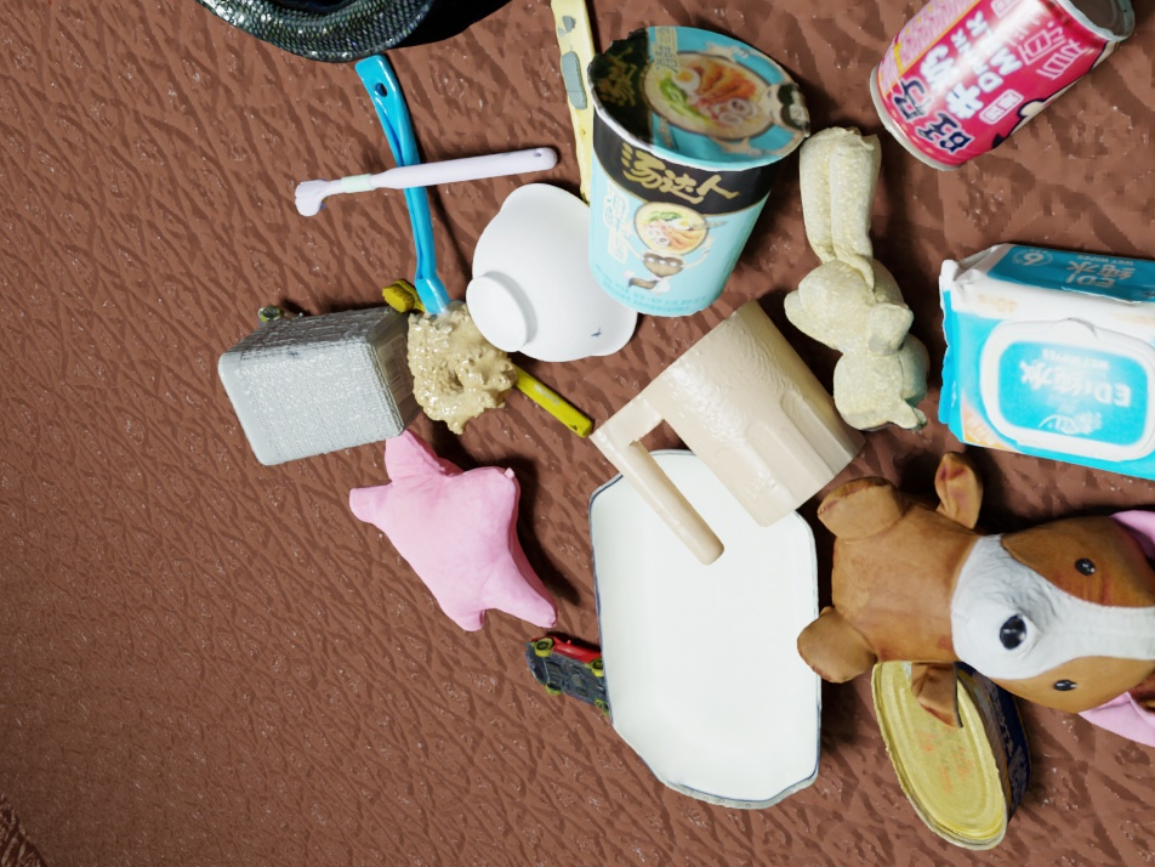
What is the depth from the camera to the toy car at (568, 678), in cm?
89.8
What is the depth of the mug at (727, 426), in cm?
63.4
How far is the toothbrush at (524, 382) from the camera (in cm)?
79.2
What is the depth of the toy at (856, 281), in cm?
56.8
